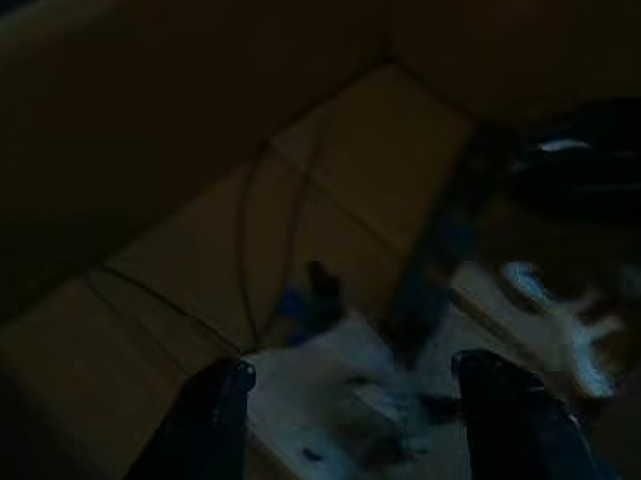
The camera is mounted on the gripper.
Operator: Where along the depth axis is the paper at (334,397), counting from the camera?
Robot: 35.1 centimeters
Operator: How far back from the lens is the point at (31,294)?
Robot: 37.0 centimeters
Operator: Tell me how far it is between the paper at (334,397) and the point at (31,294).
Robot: 16.9 centimeters
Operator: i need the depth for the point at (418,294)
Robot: 40.2 centimeters
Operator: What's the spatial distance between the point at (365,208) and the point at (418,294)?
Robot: 7.3 centimeters
